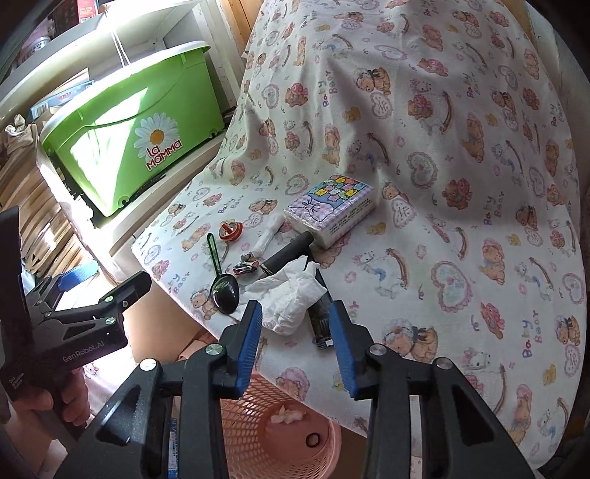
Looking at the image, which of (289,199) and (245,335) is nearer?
(245,335)

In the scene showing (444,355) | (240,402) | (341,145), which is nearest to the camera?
(444,355)

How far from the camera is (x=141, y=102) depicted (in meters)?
0.314

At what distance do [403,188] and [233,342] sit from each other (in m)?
0.197

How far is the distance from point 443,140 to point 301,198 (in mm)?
146

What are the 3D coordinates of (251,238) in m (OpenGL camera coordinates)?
(-0.045, 0.010, -0.231)

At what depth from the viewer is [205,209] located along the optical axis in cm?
30.3

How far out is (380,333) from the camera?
133 millimetres

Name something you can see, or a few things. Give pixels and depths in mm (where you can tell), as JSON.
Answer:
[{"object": "tissue pack", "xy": [332, 210], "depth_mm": 182}, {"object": "foil wrapper", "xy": [247, 267], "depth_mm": 194}, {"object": "small white scrap", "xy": [288, 416], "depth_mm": 424}, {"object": "red tape ring", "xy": [231, 230]}, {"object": "dark tube", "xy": [291, 251], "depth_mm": 184}, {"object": "bear-print cloth", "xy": [461, 228], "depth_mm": 169}]

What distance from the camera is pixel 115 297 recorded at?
0.123m

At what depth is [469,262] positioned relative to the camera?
14.4 cm

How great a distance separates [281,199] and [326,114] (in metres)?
0.113

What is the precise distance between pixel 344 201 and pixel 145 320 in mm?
523

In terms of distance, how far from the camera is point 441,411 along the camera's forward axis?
0.040m

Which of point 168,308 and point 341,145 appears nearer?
point 341,145

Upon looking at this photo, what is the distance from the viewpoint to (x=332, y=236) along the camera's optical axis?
0.610 ft

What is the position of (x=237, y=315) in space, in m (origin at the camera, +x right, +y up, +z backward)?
(-0.045, -0.053, -0.168)

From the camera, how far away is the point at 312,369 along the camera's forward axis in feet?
0.423
